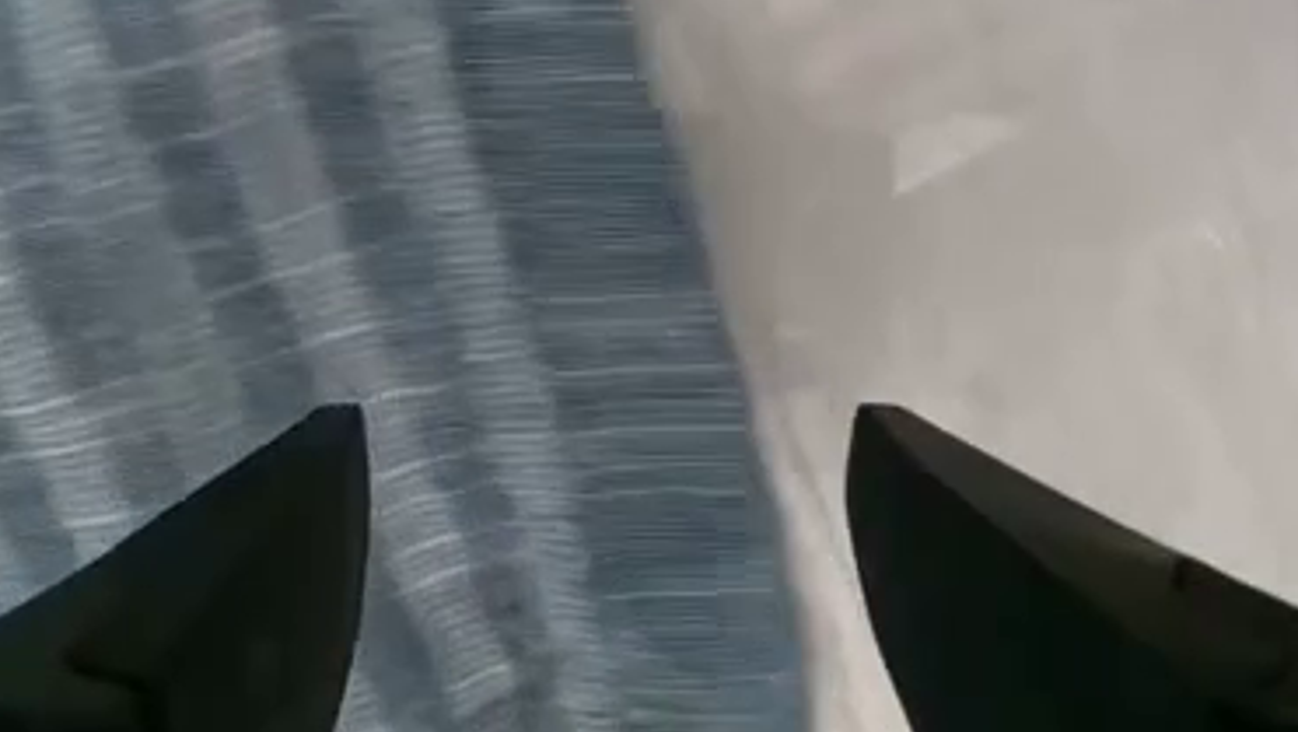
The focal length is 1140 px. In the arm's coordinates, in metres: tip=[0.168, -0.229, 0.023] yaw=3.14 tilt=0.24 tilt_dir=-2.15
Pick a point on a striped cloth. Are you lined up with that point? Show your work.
Striped cloth: at (15, 110)
Going straight down, the gripper lands at: (562, 393)
Offset right in the image ~ -0.059 m
Offset up in the image ~ 0.033 m
Image right, in the arm's axes = (cos(yaw), sin(yaw)) = (cos(3.14), sin(3.14)) = (-1.000, 0.002)
Image up, in the arm's axes = (-sin(yaw), cos(yaw)) = (-0.002, -1.000)
Move = offset right * image right + offset up * image up = -0.059 * (-1.000, 0.002) + 0.033 * (-0.002, -1.000) = (0.059, -0.033) m
Target = tip + move = (0.168, -0.229) + (0.059, -0.033) = (0.227, -0.262) m
Distance to move = sqrt(0.059**2 + (-0.033)**2) = 0.068 m
Lined up (within 0.02 m)? 0.068 >= 0.02, so no
